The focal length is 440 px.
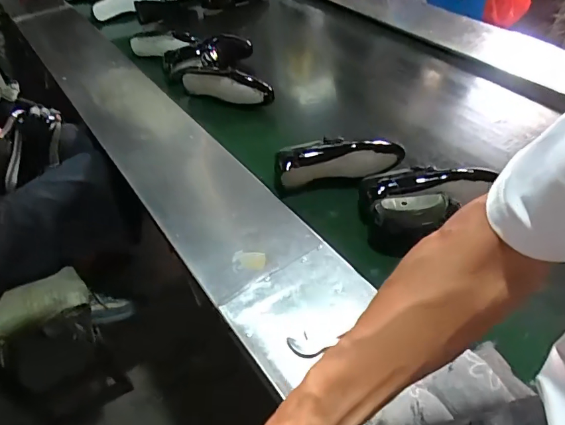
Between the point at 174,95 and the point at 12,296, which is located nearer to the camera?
the point at 12,296

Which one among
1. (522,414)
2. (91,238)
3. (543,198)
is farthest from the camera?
(91,238)

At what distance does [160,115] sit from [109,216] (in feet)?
0.990

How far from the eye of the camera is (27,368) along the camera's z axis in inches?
45.52

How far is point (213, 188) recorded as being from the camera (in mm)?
927

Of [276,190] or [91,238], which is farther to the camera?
[91,238]

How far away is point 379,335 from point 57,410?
1.221m

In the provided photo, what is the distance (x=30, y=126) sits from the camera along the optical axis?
3.297 feet

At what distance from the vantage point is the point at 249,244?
32.15 inches

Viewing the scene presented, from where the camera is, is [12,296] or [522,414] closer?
[522,414]

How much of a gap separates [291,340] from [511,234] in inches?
15.89

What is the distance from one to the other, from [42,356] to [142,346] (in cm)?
26.0

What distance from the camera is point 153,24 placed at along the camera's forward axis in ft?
5.328

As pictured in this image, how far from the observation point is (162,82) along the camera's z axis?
1.353 m

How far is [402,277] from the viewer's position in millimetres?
357

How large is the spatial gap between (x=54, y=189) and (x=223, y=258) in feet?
1.606

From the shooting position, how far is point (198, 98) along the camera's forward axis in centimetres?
120.0

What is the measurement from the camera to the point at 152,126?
1165 millimetres

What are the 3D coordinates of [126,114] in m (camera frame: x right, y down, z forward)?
(-0.440, -0.276, 1.239)

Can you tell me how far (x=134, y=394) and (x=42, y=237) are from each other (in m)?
0.586

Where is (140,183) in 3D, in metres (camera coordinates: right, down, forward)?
(-0.305, -0.062, 0.946)

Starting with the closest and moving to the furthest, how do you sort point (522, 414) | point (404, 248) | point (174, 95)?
1. point (522, 414)
2. point (404, 248)
3. point (174, 95)

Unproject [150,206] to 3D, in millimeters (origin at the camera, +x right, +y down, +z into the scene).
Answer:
(-271, -13, 902)
